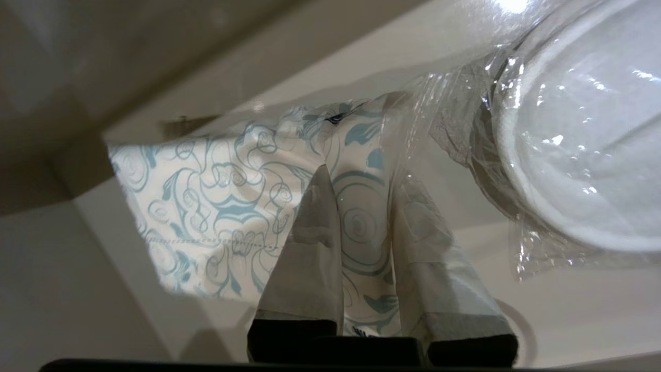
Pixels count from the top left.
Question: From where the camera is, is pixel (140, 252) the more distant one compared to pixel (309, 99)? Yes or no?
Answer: yes

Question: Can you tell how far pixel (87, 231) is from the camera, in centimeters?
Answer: 28.0 cm

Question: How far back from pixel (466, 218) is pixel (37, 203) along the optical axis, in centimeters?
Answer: 6.2 cm

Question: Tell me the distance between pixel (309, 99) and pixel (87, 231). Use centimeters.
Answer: 22.0 cm

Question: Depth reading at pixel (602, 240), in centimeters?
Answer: 15.1 cm

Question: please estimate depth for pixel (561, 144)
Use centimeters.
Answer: 13.8 cm

